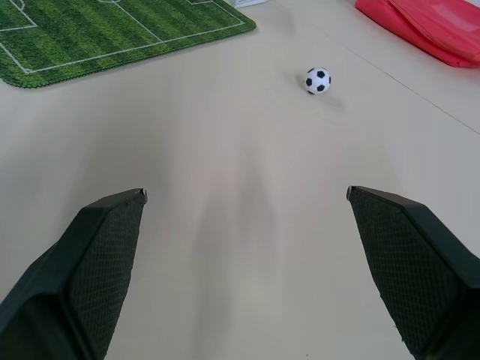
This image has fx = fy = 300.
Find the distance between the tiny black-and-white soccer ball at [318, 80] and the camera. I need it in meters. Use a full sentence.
Seen from the camera, the tiny black-and-white soccer ball at [318, 80] lies at a depth of 0.263 m.

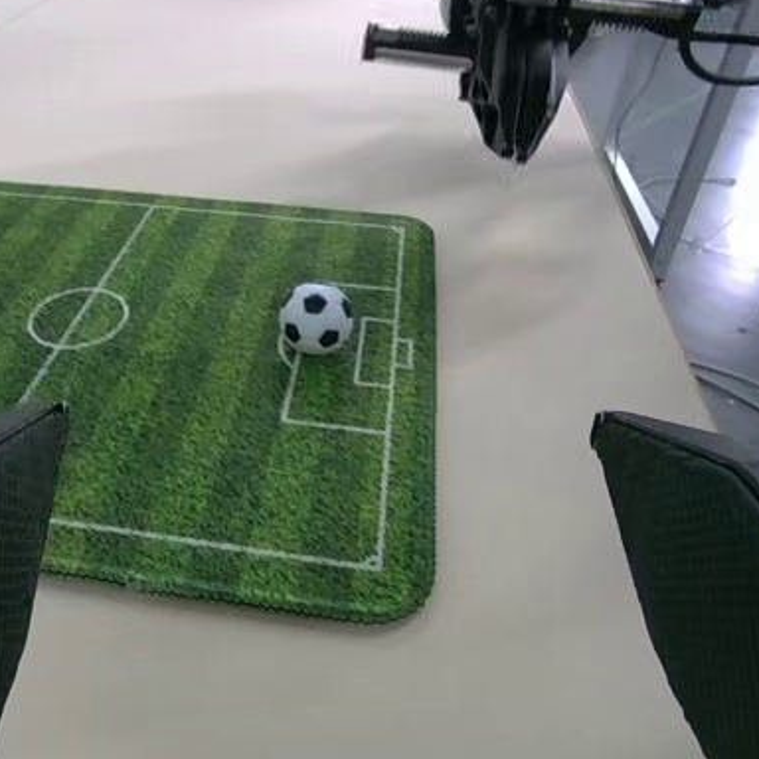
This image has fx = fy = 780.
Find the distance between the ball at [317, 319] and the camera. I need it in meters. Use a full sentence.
Seen from the camera, the ball at [317, 319] lies at a depth of 0.237 m.

